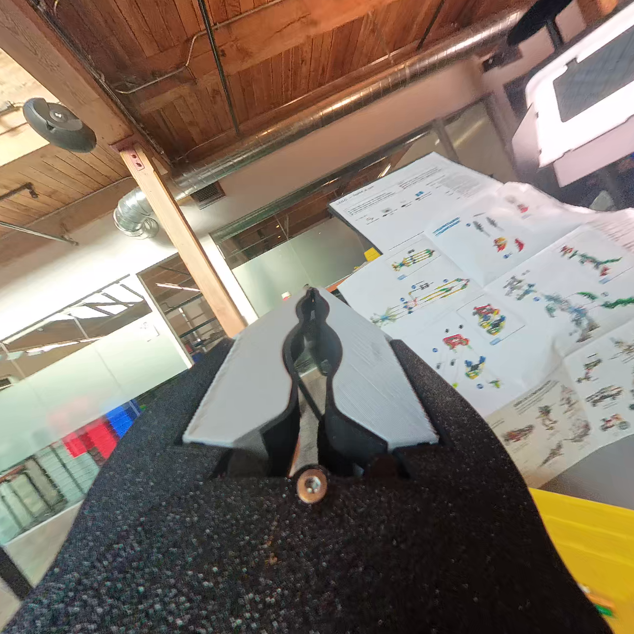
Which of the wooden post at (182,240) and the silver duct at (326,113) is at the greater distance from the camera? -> silver duct
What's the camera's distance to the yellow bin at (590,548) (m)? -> 0.244
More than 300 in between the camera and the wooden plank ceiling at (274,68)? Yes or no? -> no
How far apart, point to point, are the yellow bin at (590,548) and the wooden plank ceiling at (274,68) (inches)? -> 163.9
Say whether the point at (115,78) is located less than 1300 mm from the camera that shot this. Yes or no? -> no
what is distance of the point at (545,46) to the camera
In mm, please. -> 3948
